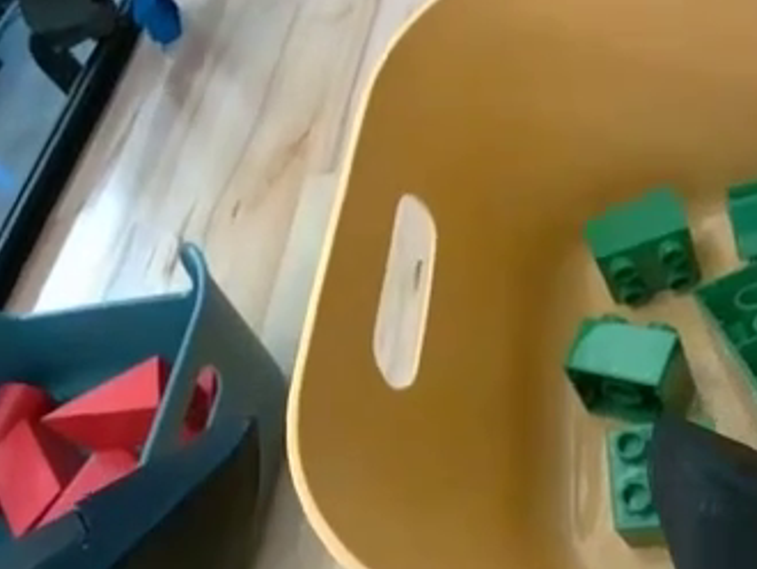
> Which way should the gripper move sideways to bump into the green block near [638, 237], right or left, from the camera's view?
right
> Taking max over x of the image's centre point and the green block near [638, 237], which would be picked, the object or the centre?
the object
